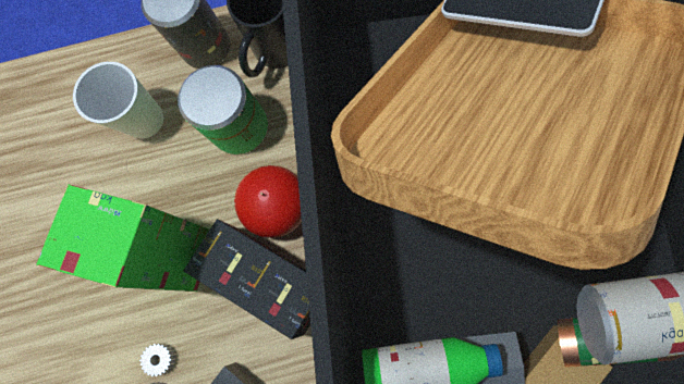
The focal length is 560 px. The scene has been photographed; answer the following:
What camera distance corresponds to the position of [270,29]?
2.047 ft

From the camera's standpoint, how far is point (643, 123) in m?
0.440

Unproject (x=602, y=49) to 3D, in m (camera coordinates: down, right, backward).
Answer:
(-0.137, 0.251, -0.518)

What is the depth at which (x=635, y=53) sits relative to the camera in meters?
0.504

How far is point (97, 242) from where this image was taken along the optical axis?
1.627 feet

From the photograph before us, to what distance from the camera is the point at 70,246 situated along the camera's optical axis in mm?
498

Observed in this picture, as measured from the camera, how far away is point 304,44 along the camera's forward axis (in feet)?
1.673

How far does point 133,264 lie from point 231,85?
0.213 m

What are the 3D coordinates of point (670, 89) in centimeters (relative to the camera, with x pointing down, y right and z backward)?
(-8.8, 28.3, -46.2)

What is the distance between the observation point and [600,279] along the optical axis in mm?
628

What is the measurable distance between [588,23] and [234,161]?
43.2 centimetres

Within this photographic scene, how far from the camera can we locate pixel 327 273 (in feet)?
1.550

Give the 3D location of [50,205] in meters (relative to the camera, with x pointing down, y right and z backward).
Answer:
(0.015, -0.358, -0.717)

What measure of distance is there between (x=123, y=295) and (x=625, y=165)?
1.847 ft

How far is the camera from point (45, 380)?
67.6cm
